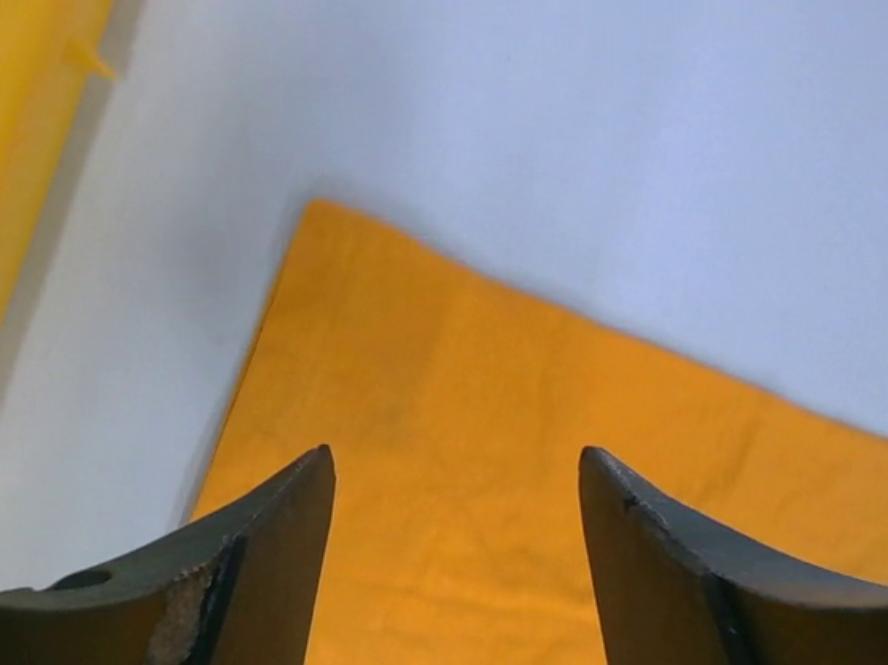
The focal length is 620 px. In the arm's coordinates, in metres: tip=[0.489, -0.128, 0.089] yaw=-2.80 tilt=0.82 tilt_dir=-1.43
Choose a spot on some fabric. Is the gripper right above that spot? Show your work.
Fabric: pixel (453, 390)
Where the gripper would land: (406, 422)
Error right in the picture ~ 0.017 m
Error up in the picture ~ 0.011 m
Picture right, in the arm's axes = (cos(yaw), sin(yaw)) = (cos(-2.80), sin(-2.80)) = (-0.942, -0.335)
Picture up, in the arm's axes = (-sin(yaw), cos(yaw)) = (0.335, -0.942)
Move = error right * picture right + error up * picture up = 0.017 * (-0.942, -0.335) + 0.011 * (0.335, -0.942) = (-0.012, -0.016) m
Goal = tip + move = (0.489, -0.128) + (-0.012, -0.016) = (0.477, -0.144) m
Length of the move = sqrt((-0.012)**2 + (-0.016)**2) = 0.02000 m
Lined up (within 0.02 m)? 0.02000 >= 0.02, so no
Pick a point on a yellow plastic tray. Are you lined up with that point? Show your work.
Yellow plastic tray: pixel (20, 56)
Where the gripper would land: (406, 422)
Error right in the picture ~ -0.093 m
Error up in the picture ~ 0.094 m
Picture right, in the arm's axes = (cos(yaw), sin(yaw)) = (cos(-2.80), sin(-2.80)) = (-0.942, -0.335)
Picture up, in the arm's axes = (-sin(yaw), cos(yaw)) = (0.335, -0.942)
Move = error right * picture right + error up * picture up = -0.093 * (-0.942, -0.335) + 0.094 * (0.335, -0.942) = (0.119, -0.057) m
Goal = tip + move = (0.489, -0.128) + (0.119, -0.057) = (0.608, -0.185) m
Length of the move = sqrt(0.119**2 + (-0.057)**2) = 0.132 m
Lined up (within 0.02 m)? 0.132 >= 0.02, so no
